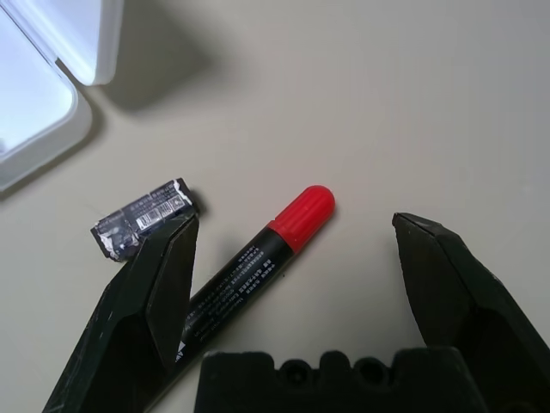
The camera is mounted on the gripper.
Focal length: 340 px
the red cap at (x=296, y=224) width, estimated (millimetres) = 17
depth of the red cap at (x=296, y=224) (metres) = 0.14
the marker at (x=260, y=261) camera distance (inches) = 5
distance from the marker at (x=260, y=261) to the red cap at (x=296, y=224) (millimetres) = 22
